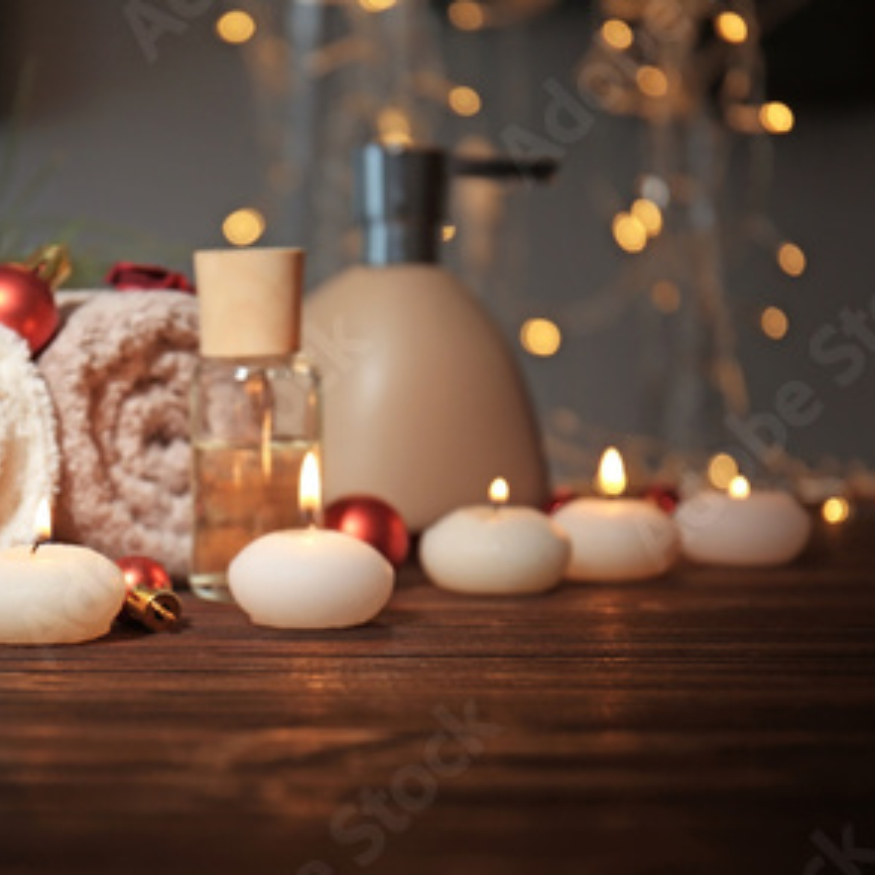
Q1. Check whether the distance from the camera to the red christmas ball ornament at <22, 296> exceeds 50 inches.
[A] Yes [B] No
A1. [B]

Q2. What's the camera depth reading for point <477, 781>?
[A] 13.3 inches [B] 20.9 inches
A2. [B]

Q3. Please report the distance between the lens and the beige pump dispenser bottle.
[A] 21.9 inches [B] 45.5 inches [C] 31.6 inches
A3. [C]

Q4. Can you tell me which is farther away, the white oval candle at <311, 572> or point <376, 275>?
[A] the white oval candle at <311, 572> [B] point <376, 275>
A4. [B]

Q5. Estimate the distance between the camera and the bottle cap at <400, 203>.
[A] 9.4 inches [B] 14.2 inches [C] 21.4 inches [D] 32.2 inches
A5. [D]

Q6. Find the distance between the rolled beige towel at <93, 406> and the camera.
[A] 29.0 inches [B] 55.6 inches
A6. [A]

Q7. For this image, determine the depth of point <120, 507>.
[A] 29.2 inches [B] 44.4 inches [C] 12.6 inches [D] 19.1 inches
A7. [A]

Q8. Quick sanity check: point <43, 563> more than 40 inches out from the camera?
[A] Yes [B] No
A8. [B]

